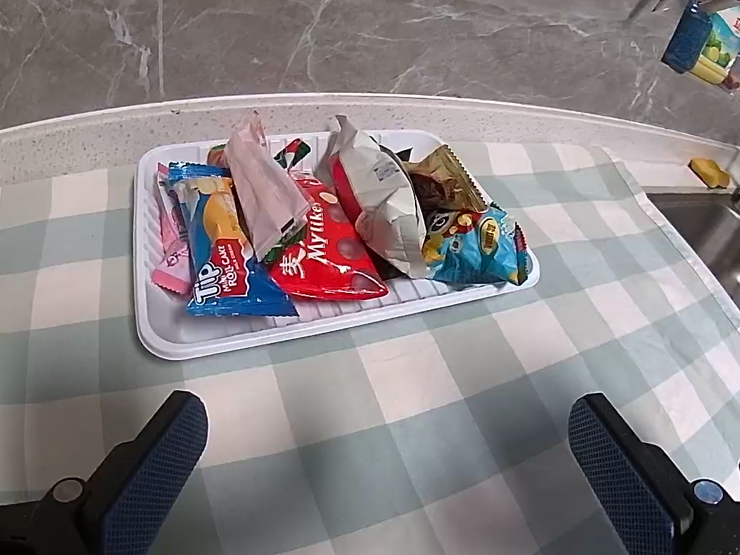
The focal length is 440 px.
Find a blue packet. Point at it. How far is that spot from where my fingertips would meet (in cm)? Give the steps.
Where the fingertips would meet: at (384, 393), depth: about 13.1 cm
Blue packet: at (469, 247), depth: about 34.7 cm
Ahead = object depth - fingertip depth = 34.7 - 13.1 = 21.6 cm
Right of the fingertips: about 6.7 cm
Down from the fingertips: about -5.9 cm
Distance = sqrt(ahead^2 + right^2 + down^2) = sqrt(21.6^2 + 6.7^2 + (-5.9)^2) = 23.4 cm
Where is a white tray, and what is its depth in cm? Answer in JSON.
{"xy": [168, 331], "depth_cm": 30.4}
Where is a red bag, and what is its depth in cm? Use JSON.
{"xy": [326, 266], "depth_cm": 32.6}
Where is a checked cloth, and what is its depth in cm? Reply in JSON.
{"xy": [386, 553], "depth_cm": 22.4}
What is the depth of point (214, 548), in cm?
20.9
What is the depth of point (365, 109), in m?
0.444
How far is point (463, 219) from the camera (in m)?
0.354
